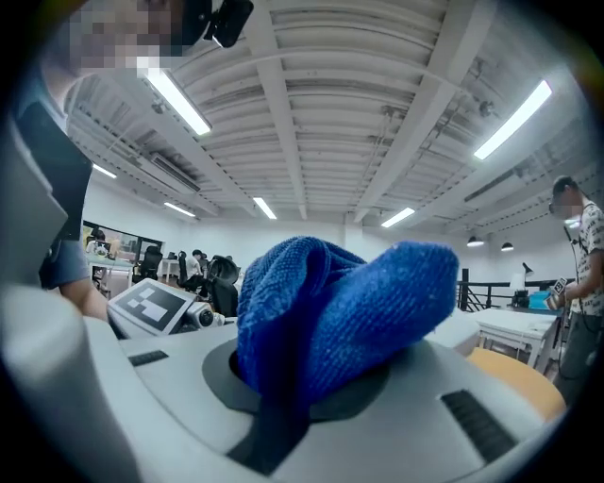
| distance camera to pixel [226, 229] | 3.97 m |
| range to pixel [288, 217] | 3.95 m |
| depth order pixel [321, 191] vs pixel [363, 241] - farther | Pixel [363, 241] |
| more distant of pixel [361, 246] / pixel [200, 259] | Pixel [361, 246] |
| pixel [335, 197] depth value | 3.27 m |
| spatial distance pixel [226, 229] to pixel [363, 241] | 3.94 m |
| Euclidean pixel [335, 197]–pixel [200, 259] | 3.57 m |
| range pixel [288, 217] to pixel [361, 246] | 2.15 m |
